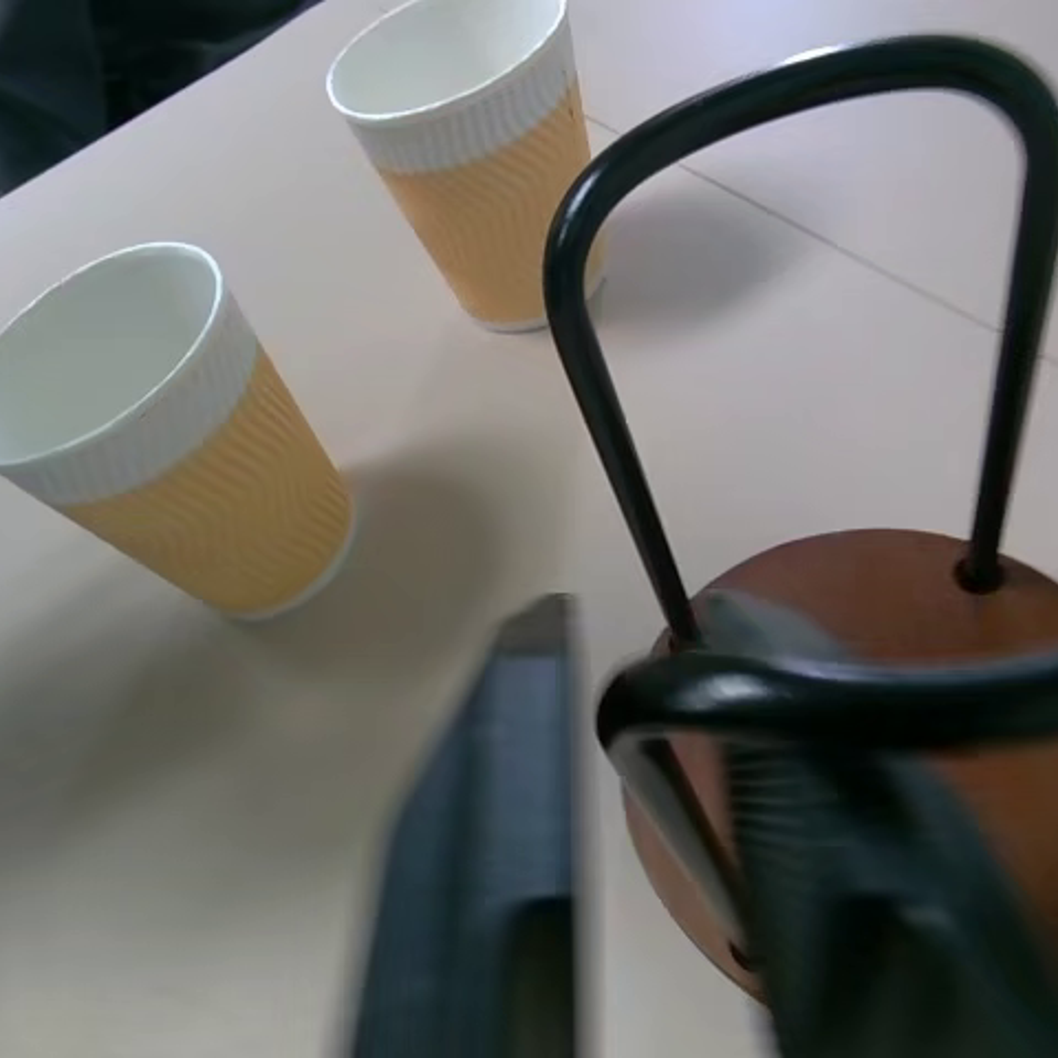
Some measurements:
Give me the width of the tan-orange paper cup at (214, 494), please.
Measured across, the tan-orange paper cup at (214, 494) comes to 67 mm.

